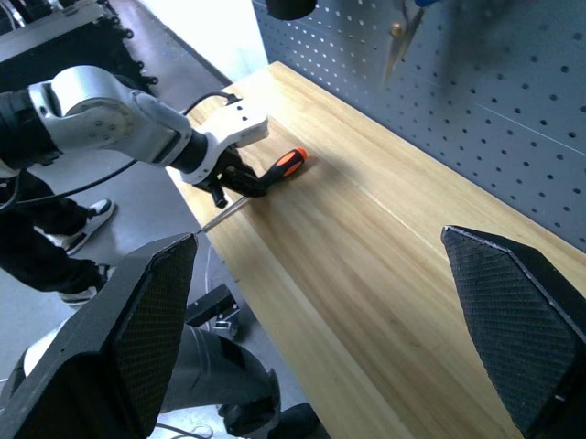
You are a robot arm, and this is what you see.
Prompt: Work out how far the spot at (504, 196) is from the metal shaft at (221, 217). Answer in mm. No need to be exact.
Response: 345

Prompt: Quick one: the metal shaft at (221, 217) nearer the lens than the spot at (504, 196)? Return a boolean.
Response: False

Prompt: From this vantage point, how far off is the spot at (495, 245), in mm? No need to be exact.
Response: 80

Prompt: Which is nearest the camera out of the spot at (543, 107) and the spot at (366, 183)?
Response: spot at (543, 107)

